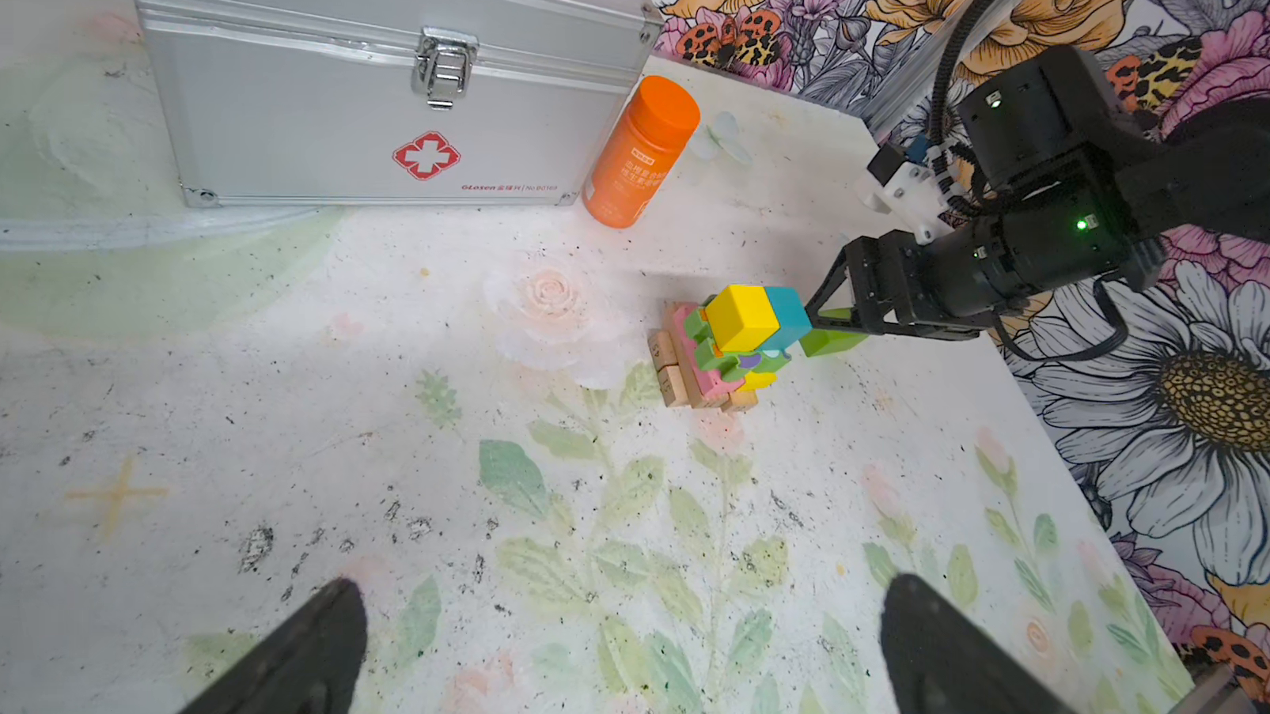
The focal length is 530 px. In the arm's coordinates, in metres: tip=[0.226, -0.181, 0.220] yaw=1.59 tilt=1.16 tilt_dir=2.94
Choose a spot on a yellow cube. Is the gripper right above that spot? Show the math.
Yellow cube: at (741, 317)
Spot straight below the gripper: (423, 693)
Gap right in the picture: about 0.136 m
Gap up in the picture: about 0.177 m
Picture right, in the arm's axes = (cos(yaw), sin(yaw)) = (cos(1.59), sin(1.59)) = (-0.019, 1.000)
Picture up, in the arm's axes = (-sin(yaw), cos(yaw)) = (-1.000, -0.019)
Move = gap right * picture right + gap up * picture up = 0.136 * (-0.019, 1.000) + 0.177 * (-1.000, -0.019) = (-0.180, 0.133) m
New position = tip + move = (0.226, -0.181) + (-0.180, 0.133) = (0.046, -0.048) m
Length of the move = sqrt((-0.180)^2 + 0.133^2) = 0.224 m
Lined up (within 0.02 m)? 0.224 >= 0.02, so no
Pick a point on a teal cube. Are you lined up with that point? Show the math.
Teal cube: at (791, 314)
Spot straight below the gripper: (423, 693)
Gap right in the picture: about 0.179 m
Gap up in the picture: about 0.192 m
Picture right, in the arm's axes = (cos(yaw), sin(yaw)) = (cos(1.59), sin(1.59)) = (-0.019, 1.000)
Picture up, in the arm's axes = (-sin(yaw), cos(yaw)) = (-1.000, -0.019)
Move = gap right * picture right + gap up * picture up = 0.179 * (-0.019, 1.000) + 0.192 * (-1.000, -0.019) = (-0.195, 0.175) m
New position = tip + move = (0.226, -0.181) + (-0.195, 0.175) = (0.031, -0.006) m
Length of the move = sqrt((-0.195)^2 + 0.175^2) = 0.262 m
Lined up (within 0.02 m)? 0.262 >= 0.02, so no
